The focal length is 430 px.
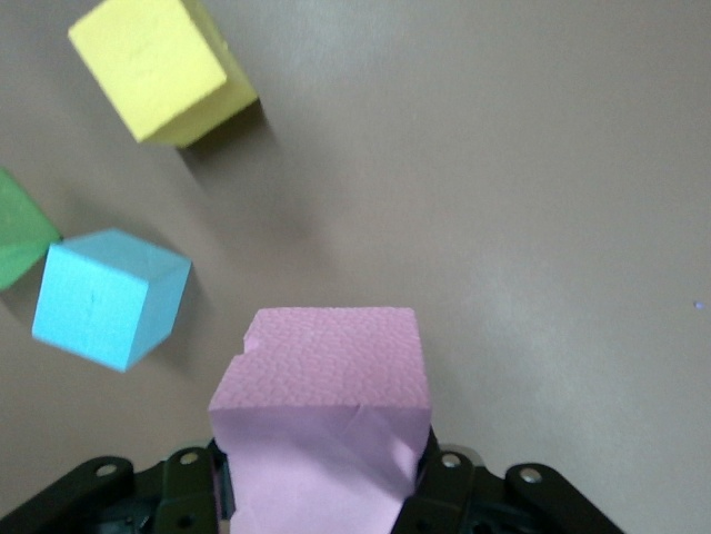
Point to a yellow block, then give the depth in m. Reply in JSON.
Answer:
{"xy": [156, 66], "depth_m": 0.216}

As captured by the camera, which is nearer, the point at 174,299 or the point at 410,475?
the point at 410,475

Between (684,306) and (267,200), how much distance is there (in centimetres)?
29.5

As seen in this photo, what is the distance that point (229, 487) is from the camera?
0.412 feet

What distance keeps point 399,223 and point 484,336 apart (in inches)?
4.01

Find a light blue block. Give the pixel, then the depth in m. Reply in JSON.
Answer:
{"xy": [107, 296], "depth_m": 0.244}

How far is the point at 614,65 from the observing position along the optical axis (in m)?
0.260

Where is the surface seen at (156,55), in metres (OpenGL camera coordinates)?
(-0.102, 0.109, -0.215)

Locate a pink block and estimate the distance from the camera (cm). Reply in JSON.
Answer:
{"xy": [322, 391], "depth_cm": 11.8}

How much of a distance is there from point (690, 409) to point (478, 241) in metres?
0.204

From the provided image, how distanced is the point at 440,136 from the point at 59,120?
0.251 metres

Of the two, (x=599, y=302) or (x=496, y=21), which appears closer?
(x=496, y=21)

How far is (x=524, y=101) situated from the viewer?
0.267 m

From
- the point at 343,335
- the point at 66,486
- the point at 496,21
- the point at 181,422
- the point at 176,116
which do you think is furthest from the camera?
the point at 181,422

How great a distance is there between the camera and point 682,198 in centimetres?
27.7

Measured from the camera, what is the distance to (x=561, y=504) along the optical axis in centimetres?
9.6

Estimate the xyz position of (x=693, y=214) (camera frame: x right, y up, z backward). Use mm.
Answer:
(219, 38, -279)

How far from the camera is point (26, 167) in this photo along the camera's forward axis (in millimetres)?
290

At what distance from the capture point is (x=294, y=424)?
0.115m

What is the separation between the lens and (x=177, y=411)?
13.02 inches
